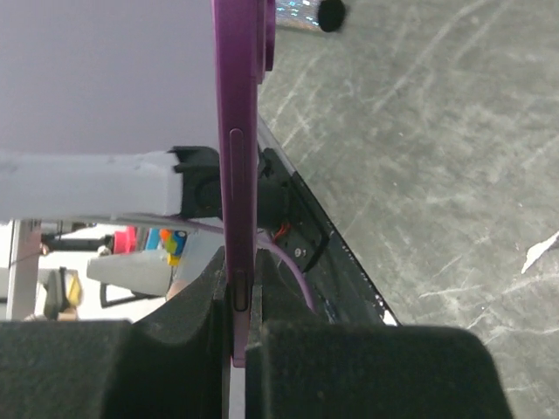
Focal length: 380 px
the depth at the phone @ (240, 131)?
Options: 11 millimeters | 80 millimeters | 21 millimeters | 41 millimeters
80 millimeters
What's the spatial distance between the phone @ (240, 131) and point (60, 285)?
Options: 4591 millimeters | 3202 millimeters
3202 millimeters
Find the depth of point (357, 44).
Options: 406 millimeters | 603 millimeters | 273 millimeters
406 millimeters
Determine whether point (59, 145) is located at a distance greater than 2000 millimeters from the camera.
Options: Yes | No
No
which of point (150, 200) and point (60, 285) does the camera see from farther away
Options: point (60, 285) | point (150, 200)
point (60, 285)
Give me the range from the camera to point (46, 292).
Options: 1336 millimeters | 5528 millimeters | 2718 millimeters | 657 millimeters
2718 millimeters
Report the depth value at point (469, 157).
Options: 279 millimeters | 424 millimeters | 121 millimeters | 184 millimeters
279 millimeters
